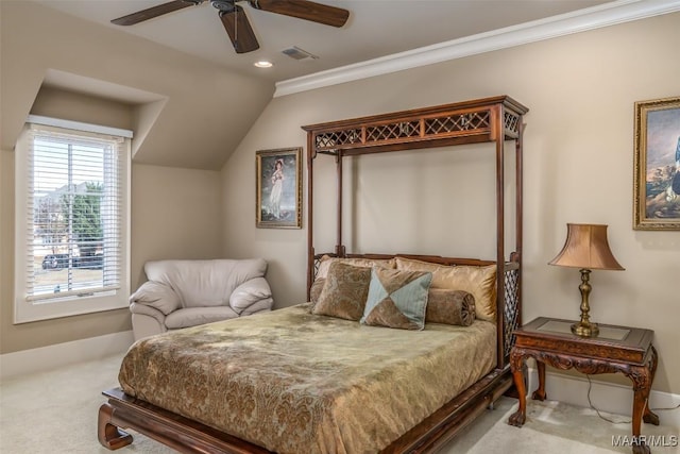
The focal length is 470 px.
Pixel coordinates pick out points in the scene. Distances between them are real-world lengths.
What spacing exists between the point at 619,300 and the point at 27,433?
158 inches

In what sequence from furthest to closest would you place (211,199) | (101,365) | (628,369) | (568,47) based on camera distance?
(211,199) > (101,365) > (568,47) > (628,369)

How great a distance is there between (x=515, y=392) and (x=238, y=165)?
12.8 ft

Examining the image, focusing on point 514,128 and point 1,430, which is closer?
point 1,430

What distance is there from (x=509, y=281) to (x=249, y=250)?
3.13 m

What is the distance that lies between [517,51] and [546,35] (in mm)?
233

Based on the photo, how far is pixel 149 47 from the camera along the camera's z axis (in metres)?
4.06

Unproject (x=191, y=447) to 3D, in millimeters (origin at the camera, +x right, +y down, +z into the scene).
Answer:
(-724, 1074, 2305)

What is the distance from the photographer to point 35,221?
429 cm

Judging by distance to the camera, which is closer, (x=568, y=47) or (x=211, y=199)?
(x=568, y=47)

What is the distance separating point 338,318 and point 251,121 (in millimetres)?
2916

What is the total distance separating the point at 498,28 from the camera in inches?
147

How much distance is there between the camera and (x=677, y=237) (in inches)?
123

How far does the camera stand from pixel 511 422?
3.09 m

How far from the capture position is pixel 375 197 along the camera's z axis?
4551mm

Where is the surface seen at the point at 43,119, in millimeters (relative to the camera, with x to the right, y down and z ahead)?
(-2687, -971, 4270)

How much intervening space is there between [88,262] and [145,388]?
8.33 feet

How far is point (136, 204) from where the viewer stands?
5078 millimetres

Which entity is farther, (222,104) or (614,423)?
(222,104)

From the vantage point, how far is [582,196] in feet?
11.4

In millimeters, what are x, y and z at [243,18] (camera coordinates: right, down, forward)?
(-591, -1280, 2900)

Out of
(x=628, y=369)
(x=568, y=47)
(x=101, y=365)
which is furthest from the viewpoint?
(x=101, y=365)

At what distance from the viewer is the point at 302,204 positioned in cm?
513
